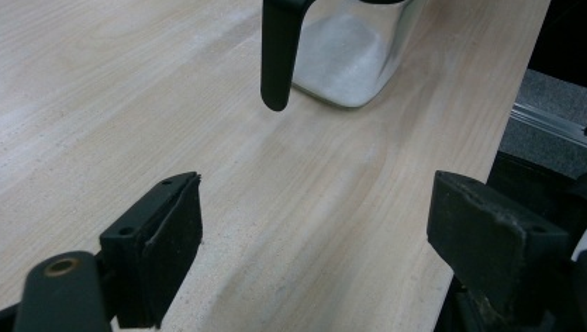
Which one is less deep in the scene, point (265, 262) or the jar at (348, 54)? Point (265, 262).
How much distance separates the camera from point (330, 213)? 14.8cm.
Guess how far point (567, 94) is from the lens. 104.1cm.
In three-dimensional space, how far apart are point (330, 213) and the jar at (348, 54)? 8.7cm.
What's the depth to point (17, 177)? 14.8cm.
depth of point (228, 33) 22.1cm.
